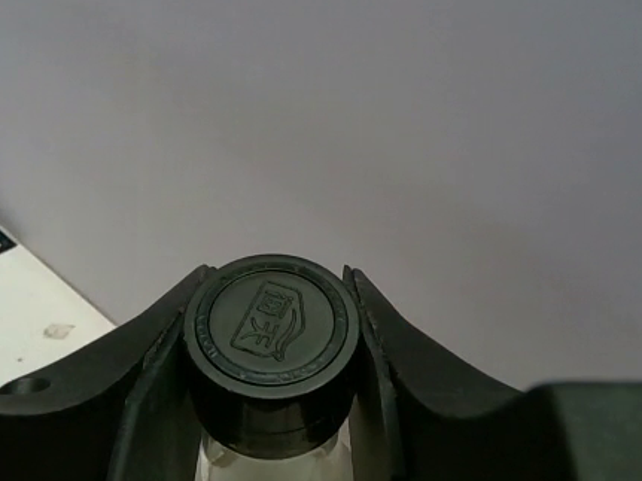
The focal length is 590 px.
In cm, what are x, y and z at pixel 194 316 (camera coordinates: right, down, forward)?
(-2.4, 1.4, 10.9)

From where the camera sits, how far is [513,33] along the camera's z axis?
29.1cm

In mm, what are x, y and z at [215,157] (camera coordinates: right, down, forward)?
(-84, -66, 459)

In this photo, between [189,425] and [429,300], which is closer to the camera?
[189,425]

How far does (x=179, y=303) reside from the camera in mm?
116

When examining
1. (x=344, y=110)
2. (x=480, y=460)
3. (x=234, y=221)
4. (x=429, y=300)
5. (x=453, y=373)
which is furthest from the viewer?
(x=234, y=221)

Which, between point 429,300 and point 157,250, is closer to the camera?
point 429,300

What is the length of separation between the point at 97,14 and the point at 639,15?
0.40m

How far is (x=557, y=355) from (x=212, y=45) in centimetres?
30.7

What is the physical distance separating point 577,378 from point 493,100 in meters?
0.17

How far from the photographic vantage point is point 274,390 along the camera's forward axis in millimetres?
97

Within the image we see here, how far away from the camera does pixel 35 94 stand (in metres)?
0.58

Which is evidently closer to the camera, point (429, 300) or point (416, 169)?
point (416, 169)

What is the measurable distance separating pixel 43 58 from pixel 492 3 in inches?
17.26

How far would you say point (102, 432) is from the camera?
6.4 cm

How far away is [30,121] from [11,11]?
11.5 centimetres

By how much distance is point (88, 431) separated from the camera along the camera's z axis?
6.0cm

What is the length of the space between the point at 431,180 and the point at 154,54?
24.7 cm

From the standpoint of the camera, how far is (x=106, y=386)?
0.07m

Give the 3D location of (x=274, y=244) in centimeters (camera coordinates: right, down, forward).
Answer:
(-3.7, 0.3, 46.1)

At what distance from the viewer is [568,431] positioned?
0.03 metres

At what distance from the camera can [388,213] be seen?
1.254ft

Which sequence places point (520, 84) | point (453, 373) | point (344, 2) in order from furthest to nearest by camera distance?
1. point (344, 2)
2. point (520, 84)
3. point (453, 373)
